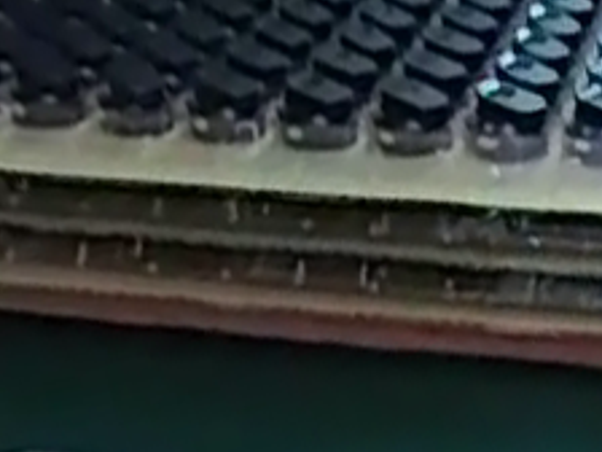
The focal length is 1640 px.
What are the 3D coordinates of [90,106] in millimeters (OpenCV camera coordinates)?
(-78, -44, 620)

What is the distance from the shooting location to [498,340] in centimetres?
59.1

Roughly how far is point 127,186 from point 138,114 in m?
0.027

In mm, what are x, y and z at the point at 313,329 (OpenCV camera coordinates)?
(5, 39, 614)

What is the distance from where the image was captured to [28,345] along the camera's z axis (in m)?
0.671

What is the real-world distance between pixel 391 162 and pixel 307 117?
1.63 inches

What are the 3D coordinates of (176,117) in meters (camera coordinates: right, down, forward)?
(-0.046, -0.040, 0.617)

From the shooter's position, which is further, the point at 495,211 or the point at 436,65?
the point at 436,65

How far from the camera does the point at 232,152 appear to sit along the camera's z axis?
0.601 meters

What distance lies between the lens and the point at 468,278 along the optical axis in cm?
59.3

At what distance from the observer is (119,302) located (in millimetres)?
633

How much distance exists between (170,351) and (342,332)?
7.5 centimetres

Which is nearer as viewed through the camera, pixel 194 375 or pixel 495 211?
pixel 495 211

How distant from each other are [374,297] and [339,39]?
116 millimetres

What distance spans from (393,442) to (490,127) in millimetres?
132

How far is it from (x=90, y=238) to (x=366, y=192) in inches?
4.43

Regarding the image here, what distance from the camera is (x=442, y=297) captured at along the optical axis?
598 mm

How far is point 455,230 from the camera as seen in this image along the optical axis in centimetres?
58.2

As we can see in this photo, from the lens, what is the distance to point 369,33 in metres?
0.653

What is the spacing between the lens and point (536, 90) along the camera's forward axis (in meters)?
0.602
